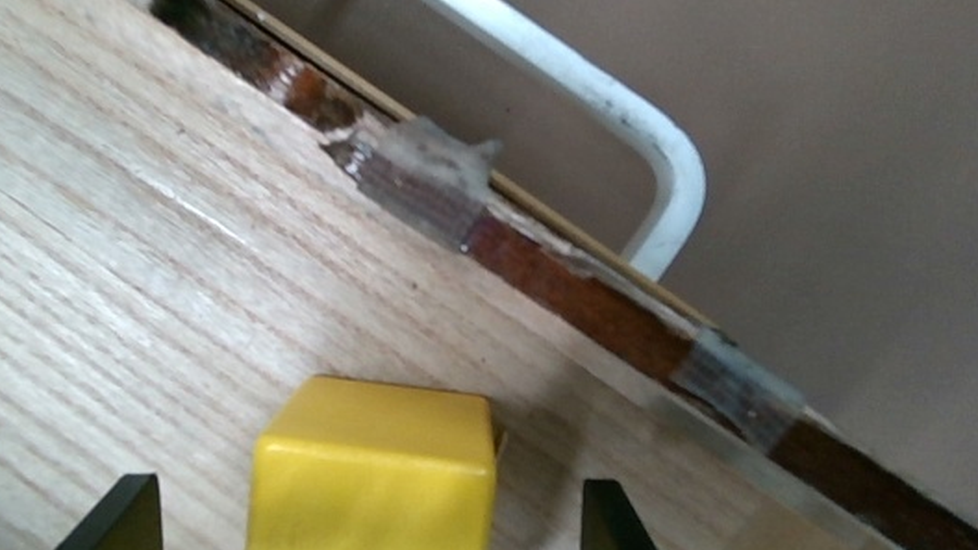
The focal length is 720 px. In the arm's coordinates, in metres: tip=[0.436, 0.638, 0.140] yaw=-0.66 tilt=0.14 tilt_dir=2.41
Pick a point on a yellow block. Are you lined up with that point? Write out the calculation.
Yellow block: at (373, 475)
Going straight down, the gripper lands at: (378, 497)
Offset right in the picture ≈ 0.004 m
Offset up in the picture ≈ 0.014 m
Picture right, in the arm's axes = (cos(yaw), sin(yaw)) = (cos(-0.66), sin(-0.66)) = (0.790, -0.613)
Picture up, in the arm's axes = (-sin(yaw), cos(yaw)) = (0.613, 0.790)
Move = offset right × picture right + offset up × picture up = 0.004 × (0.790, -0.613) + 0.014 × (0.613, 0.790) = (0.012, 0.009) m
Goal = tip + move = (0.436, 0.638) + (0.012, 0.009) = (0.448, 0.647) m
Distance to move = √(0.012² + 0.009²) = 0.015 m
Lined up (within 0.02 m)? 0.015 < 0.02, so yes
